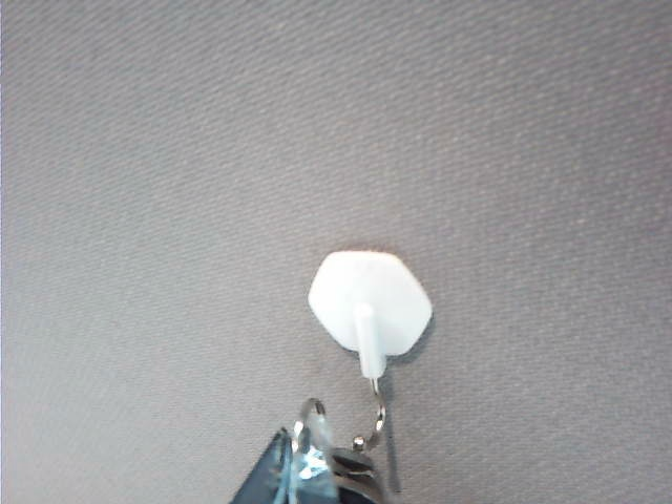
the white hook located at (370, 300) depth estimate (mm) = 118
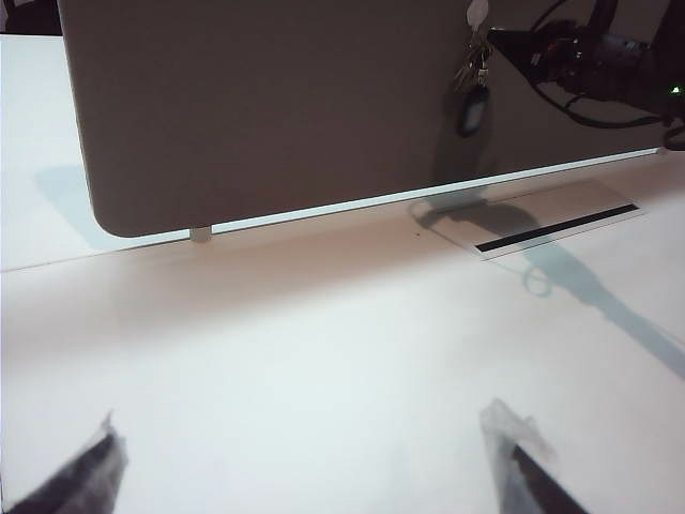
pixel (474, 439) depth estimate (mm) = 401
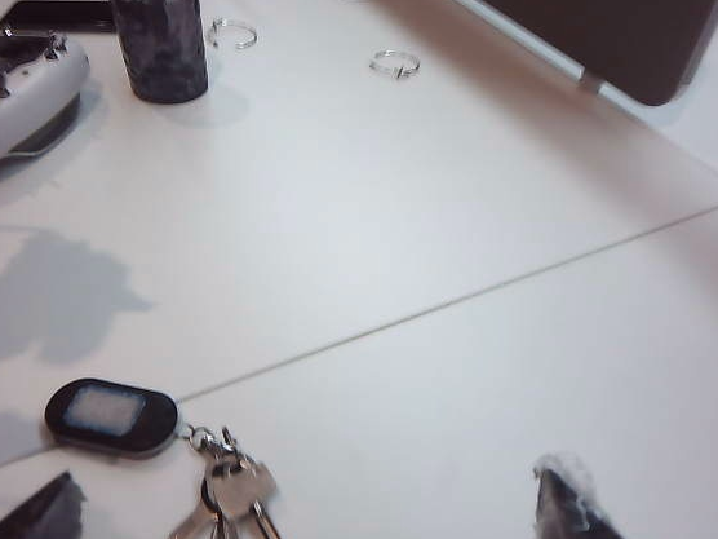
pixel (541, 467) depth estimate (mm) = 320
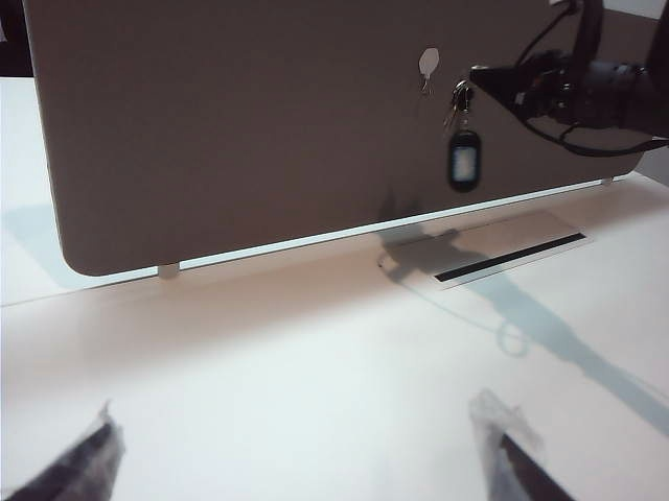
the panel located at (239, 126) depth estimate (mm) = 480
